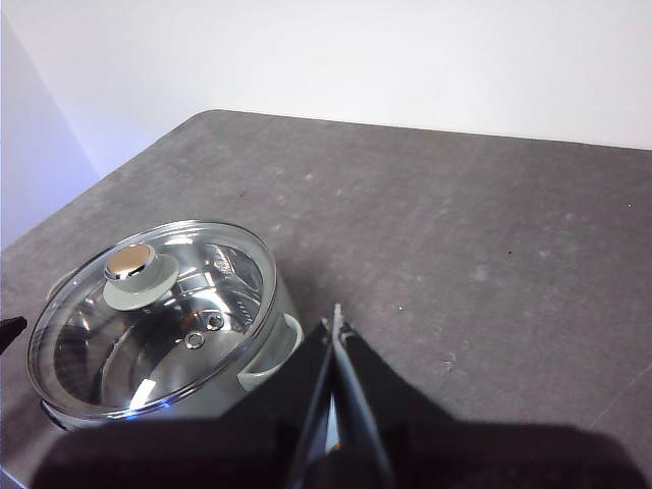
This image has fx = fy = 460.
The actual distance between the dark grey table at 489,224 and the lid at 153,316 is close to 0.449m.
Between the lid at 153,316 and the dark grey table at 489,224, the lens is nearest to the lid.
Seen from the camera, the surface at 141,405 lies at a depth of 0.345m.
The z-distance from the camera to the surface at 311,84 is 0.923m.
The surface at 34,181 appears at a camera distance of 1.412m.
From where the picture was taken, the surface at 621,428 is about 0.411m away.
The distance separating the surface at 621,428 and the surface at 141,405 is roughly 0.409m.
